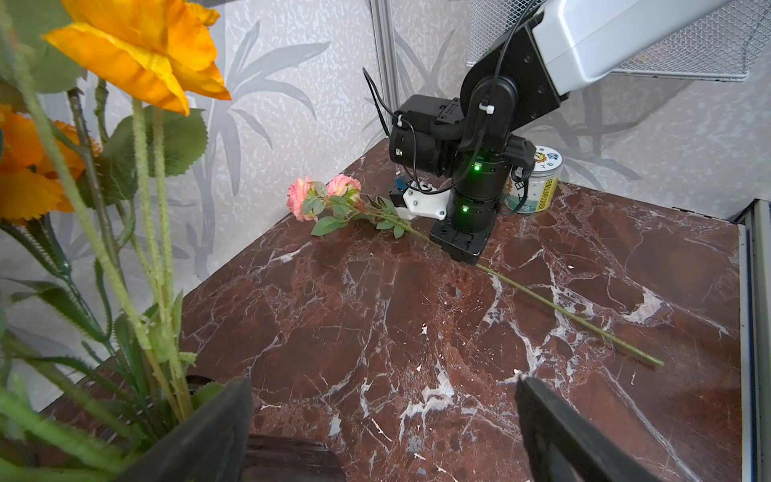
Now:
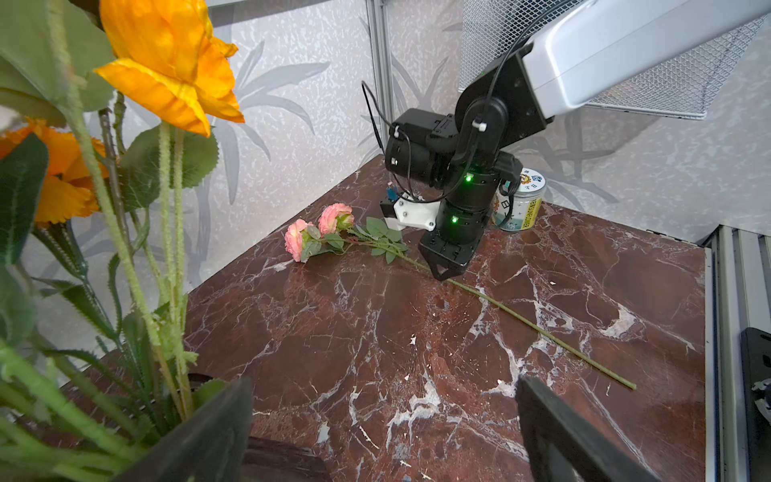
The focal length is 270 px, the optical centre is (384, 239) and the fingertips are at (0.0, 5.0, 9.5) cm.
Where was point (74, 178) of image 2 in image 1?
[50, 170]
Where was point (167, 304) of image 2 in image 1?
[156, 305]
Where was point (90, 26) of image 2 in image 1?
out of view
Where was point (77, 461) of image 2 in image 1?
[61, 480]
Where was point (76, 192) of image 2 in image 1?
[51, 185]
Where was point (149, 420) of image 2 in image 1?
[141, 430]
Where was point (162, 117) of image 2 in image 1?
[130, 92]
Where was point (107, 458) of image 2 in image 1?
[95, 474]
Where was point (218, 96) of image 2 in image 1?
[198, 69]
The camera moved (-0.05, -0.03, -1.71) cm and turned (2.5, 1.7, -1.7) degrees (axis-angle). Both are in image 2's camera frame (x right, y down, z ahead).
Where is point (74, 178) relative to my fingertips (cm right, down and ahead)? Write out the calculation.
Same point in image 1: (50, 170)
Lens distortion: small
With the camera's turn undone = (50, 170) rotated by (-2.5, -1.7, 1.7) degrees = (35, 170)
Parallax in x = 35 - 74 = -39 px
Pixels from centre = 35 - 384 = -349 px
Depth = (focal length · move right - pixels from centre · move ahead) / parallax = (270 · (-0.05) - (-349) · (-1.71)) / (-39) = (-13.5 - 596.79) / (-39) = -610.29 / (-39) = 15.6 cm
Right of the camera ≈ -17.9 cm
Down from the camera ≈ -3.3 cm
From the fingertips = (right, down, depth) - fingertips = (-17.9, -3.3, 15.6) - (0.0, 5.0, 9.5) = (-17.9, -8.3, 6.1) cm
Would closing now pinch that exact spot? no
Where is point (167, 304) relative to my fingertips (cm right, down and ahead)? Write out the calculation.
Same point in image 1: (156, 305)
Lens distortion: small
With the camera's turn undone = (156, 305) rotated by (-2.5, -1.7, 1.7) degrees = (137, 312)
Parallax in x = 137 - 167 = -30 px
Pixels from centre = 137 - 384 = -247 px
Depth = (focal length · move right - pixels from centre · move ahead) / parallax = (270 · (-0.05) - (-247) · (-1.71)) / (-30) = (-13.5 - 422.37) / (-30) = -435.87 / (-30) = 14.5 cm
Right of the camera ≈ -11.7 cm
Down from the camera ≈ 3.3 cm
From the fingertips = (right, down, depth) - fingertips = (-11.7, 3.3, 14.5) - (0.0, 5.0, 9.5) = (-11.7, -1.7, 5.0) cm
Would closing now pinch that exact spot? no
